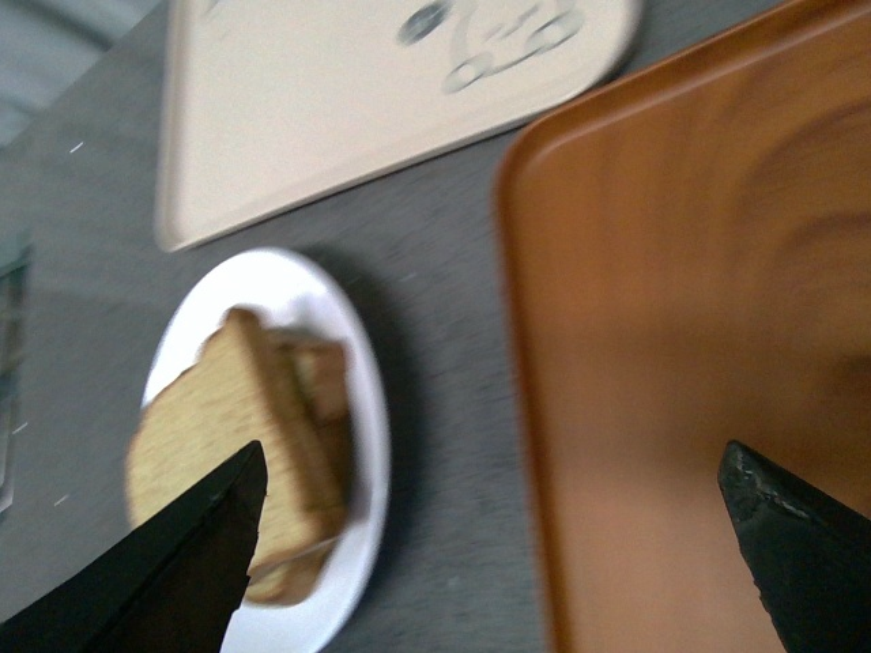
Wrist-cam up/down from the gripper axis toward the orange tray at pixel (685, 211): up
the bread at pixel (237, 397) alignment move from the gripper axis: left by 3.7 inches / down by 2.7 inches
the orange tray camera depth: 7.4 inches
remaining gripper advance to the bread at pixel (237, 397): 4.3 inches
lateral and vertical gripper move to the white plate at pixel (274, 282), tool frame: left by 3.8 inches / down by 2.1 inches
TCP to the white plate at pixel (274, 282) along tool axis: 7.5 inches
